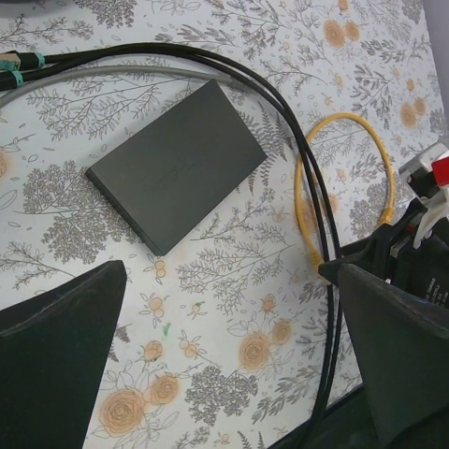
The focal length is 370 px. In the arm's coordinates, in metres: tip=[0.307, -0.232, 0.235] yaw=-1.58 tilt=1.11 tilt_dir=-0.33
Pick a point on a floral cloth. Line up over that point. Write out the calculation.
Floral cloth: pixel (215, 357)
Spot straight below the gripper: (103, 275)
Error right in the image ≈ 0.118 m
Error up in the image ≈ -0.083 m
Image right, in the arm's axes = (cos(yaw), sin(yaw)) = (cos(-1.58), sin(-1.58)) = (-0.009, -1.000)
Image up, in the arm's axes = (-sin(yaw), cos(yaw)) = (1.000, -0.009)
Move = error right × image right + error up × image up = 0.118 × (-0.009, -1.000) + (-0.083) × (1.000, -0.009) = (-0.084, -0.117) m
New position = tip + move = (0.307, -0.232) + (-0.084, -0.117) = (0.223, -0.349) m
Length of the move = √((-0.084)² + (-0.117)²) = 0.144 m
Lined up before the move (within 0.02 m)? 0.144 ≥ 0.02, so no
